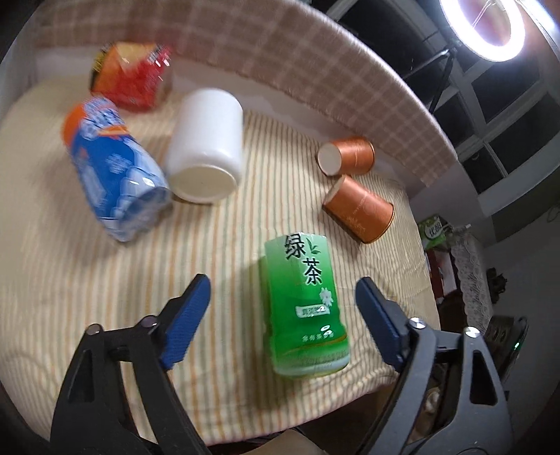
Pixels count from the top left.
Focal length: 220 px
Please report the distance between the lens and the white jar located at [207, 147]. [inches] 6.0 in
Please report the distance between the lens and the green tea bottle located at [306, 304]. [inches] 5.7 in
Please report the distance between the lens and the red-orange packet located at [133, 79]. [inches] 5.9 in
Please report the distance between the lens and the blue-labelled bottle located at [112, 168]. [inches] 4.2 in
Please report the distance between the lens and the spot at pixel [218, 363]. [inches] 5.7 in
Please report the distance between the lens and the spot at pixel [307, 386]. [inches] 6.8 in
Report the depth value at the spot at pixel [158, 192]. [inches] 5.3 in
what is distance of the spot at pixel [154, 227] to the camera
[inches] 6.5 in
